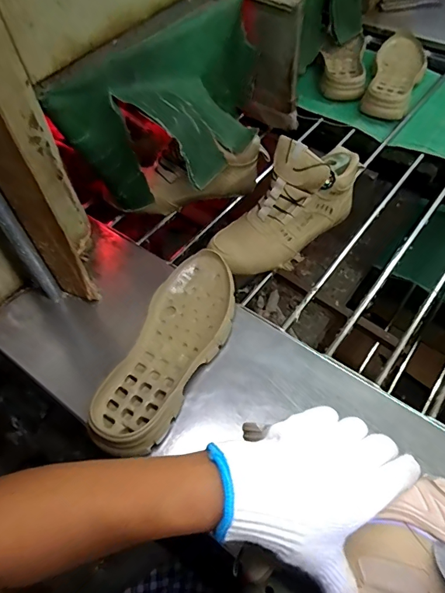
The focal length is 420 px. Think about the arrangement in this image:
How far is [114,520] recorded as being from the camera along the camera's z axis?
0.959ft

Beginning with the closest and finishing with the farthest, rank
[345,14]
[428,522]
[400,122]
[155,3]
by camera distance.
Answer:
[428,522], [155,3], [400,122], [345,14]

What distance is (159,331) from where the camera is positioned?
537mm

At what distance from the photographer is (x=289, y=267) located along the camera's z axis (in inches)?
36.65

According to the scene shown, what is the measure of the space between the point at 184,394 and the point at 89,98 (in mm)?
386

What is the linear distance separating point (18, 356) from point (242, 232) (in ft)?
1.150

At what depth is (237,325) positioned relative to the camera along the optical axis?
0.559m

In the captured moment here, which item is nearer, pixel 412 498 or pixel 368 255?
pixel 412 498

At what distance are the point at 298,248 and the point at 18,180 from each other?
1.259 feet

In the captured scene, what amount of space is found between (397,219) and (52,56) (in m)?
0.787

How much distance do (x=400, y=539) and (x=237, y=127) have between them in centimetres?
58.0

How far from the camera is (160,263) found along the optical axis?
681 millimetres

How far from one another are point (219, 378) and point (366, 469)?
0.738 ft

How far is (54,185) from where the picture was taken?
516mm

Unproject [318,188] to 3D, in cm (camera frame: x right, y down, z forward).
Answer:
(13.2, -14.8, 58.1)

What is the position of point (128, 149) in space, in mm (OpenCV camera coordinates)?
(-133, -209, 602)

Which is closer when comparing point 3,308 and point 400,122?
point 3,308

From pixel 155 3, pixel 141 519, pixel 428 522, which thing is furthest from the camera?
pixel 155 3

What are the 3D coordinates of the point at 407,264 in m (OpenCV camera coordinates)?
(0.426, -0.075, 0.977)

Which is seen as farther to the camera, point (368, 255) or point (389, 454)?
point (368, 255)

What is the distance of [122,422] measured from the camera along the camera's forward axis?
0.467 m

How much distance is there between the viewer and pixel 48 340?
58.1cm

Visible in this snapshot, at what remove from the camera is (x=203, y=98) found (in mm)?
636
